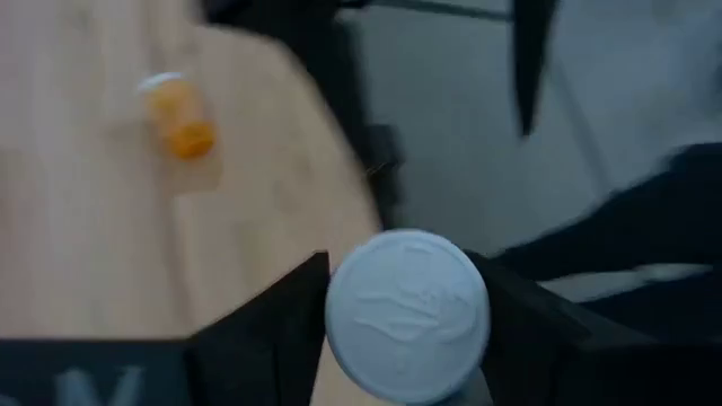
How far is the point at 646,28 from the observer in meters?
2.761

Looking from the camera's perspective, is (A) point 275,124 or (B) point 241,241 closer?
(B) point 241,241

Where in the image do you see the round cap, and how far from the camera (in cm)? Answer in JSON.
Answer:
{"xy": [407, 314], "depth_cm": 8.9}

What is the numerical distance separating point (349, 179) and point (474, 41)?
188.5 centimetres

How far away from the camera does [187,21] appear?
40.0 centimetres

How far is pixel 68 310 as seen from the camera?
0.284m

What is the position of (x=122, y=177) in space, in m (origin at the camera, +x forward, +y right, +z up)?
(0.328, -0.218, 0.026)

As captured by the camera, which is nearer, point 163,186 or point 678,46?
point 163,186

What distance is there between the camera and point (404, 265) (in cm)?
9.2

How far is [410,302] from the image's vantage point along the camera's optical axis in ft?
0.294

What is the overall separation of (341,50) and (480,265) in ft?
0.443

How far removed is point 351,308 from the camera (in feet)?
0.294

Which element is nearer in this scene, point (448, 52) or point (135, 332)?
point (135, 332)

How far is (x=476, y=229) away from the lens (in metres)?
1.586

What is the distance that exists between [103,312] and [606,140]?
252.1 centimetres

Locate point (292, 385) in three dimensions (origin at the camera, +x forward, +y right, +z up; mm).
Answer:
(69, -13, -34)

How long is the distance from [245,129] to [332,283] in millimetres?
335

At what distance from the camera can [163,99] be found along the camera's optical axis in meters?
0.323
